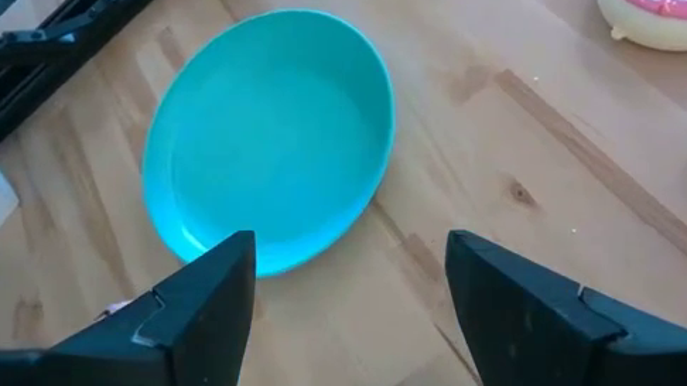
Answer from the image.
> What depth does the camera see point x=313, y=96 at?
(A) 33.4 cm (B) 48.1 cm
(A)
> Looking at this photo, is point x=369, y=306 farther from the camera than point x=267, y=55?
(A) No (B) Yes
(A)
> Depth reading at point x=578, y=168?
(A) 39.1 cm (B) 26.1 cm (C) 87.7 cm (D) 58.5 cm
(B)
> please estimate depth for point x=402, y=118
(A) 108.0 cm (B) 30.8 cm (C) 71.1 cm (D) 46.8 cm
(B)
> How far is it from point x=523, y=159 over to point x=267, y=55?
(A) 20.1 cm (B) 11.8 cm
(A)
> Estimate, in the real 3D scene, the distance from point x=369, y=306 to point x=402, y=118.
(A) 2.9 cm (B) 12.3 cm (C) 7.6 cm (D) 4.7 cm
(B)
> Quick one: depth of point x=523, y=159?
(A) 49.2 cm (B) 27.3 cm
(B)
